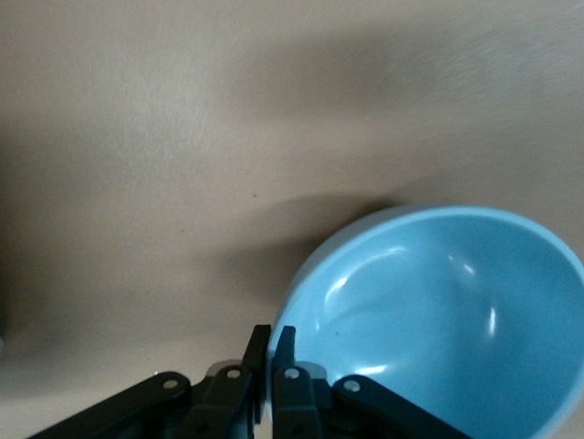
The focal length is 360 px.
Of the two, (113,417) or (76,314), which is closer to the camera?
(113,417)

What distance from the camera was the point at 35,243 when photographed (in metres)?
0.18

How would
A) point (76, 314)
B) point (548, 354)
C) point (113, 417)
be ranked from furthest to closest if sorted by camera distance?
point (76, 314)
point (548, 354)
point (113, 417)

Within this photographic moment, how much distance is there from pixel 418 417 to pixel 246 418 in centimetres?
5.1

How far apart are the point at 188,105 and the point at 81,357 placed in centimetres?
15.6

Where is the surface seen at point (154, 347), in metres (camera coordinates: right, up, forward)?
(-0.077, -0.072, 0.202)

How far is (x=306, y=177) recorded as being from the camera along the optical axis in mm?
170

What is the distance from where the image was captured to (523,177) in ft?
0.56

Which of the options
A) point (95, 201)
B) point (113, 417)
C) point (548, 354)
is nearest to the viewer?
point (113, 417)

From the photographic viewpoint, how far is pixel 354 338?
180 millimetres

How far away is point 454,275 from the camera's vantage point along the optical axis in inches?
6.75

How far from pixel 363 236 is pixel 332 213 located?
4.0 cm

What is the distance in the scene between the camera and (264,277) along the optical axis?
0.19 m

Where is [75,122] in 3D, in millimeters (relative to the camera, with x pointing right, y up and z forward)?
(-97, 43, 162)

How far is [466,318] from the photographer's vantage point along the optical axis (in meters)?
0.17

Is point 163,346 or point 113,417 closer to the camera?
point 113,417

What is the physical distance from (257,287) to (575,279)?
5.47 inches

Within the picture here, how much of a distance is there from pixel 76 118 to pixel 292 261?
11.9 cm

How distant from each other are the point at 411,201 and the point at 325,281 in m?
0.06

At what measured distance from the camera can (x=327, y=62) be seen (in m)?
0.15

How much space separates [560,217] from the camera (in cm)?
17.6

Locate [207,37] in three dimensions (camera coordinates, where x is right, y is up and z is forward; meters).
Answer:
(-0.035, 0.076, 0.151)

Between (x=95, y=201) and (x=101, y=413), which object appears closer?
(x=101, y=413)
